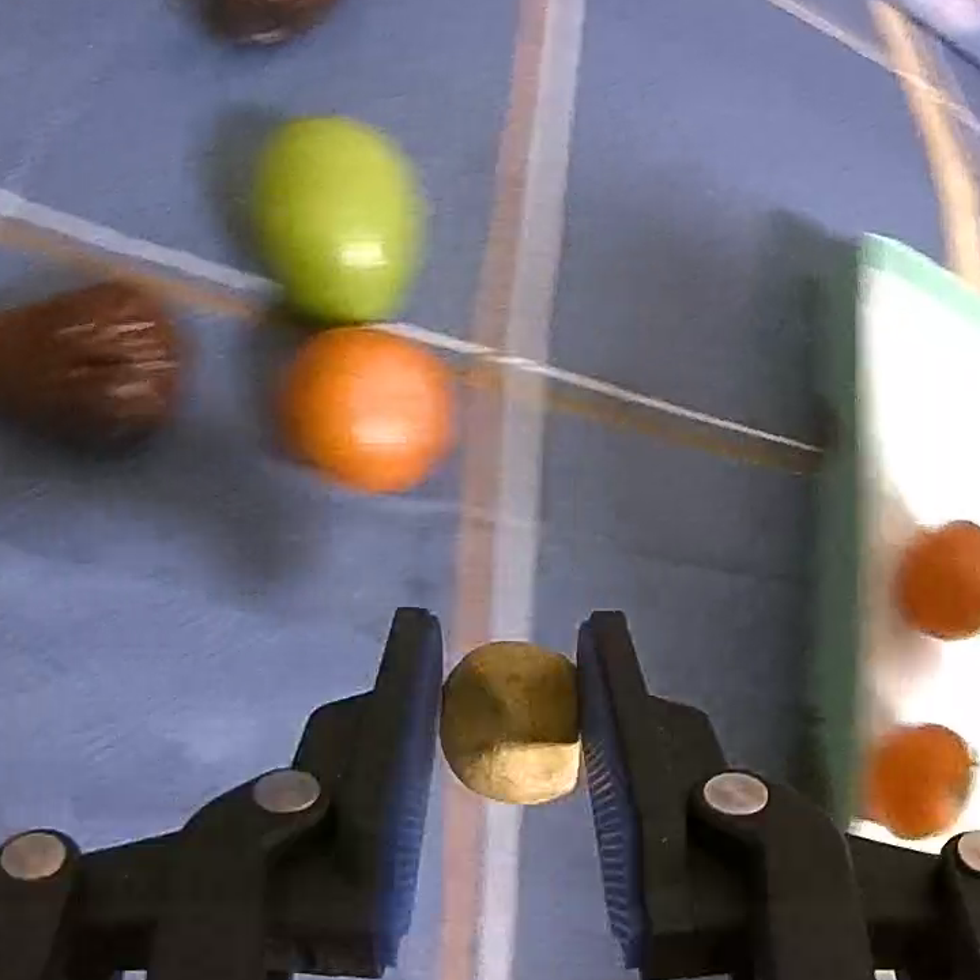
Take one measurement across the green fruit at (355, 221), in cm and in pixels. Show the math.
Actual size: about 3.8 cm
Edge pixels: (255, 221), (423, 221)
Apparent size = 423 - 255 = 168 px
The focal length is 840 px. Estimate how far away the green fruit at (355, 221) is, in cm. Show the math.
Depth = focal length * actual size / apparent size = 840 * 3.8 / 168 = 19.0 cm
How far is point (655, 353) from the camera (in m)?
0.23
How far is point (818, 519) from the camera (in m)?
0.23
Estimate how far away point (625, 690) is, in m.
0.09
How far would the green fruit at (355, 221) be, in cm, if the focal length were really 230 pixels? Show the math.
Depth = focal length * actual size / apparent size = 230 * 3.8 / 168 = 5.2 cm
